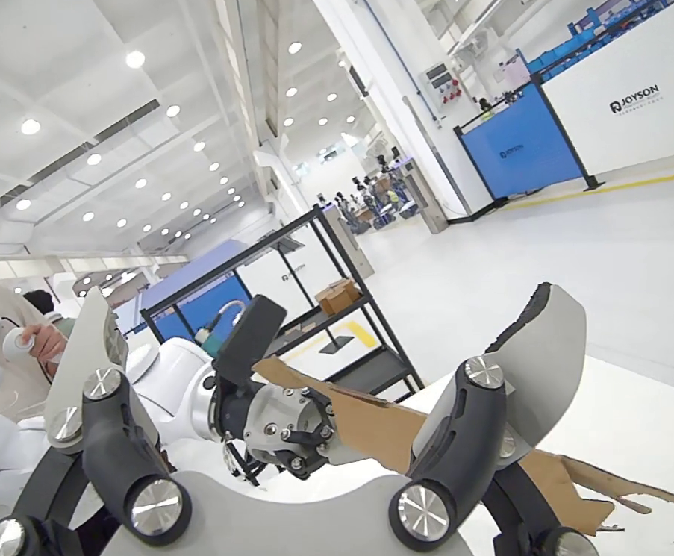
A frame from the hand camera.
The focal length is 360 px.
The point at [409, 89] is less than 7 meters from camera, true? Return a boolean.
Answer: true
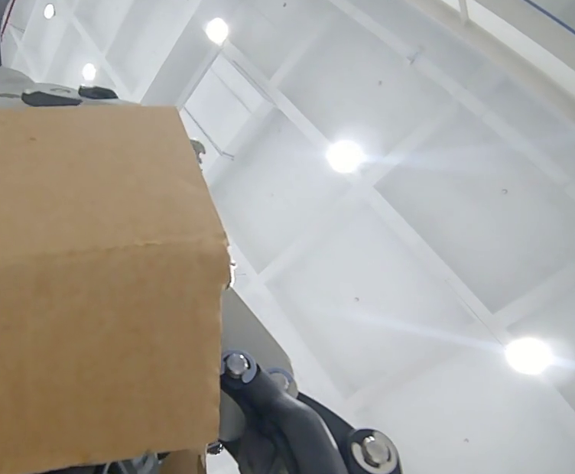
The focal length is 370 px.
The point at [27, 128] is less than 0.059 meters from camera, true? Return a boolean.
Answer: false
